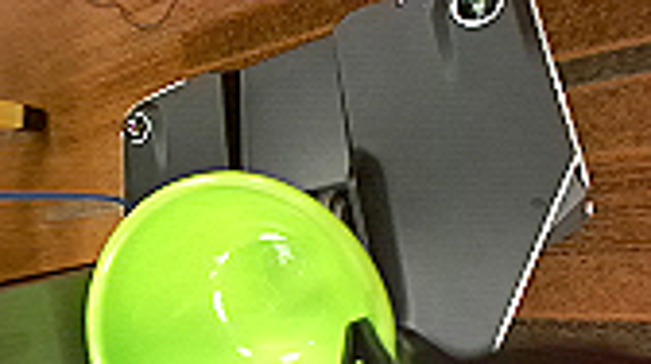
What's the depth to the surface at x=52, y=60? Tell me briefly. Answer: It's roughly 1030 mm from the lens.
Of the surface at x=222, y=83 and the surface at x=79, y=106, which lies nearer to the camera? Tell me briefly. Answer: The surface at x=222, y=83 sits closer.
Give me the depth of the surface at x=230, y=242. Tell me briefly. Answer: I'd say 157 mm.
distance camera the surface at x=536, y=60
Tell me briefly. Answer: I'd estimate 367 mm.
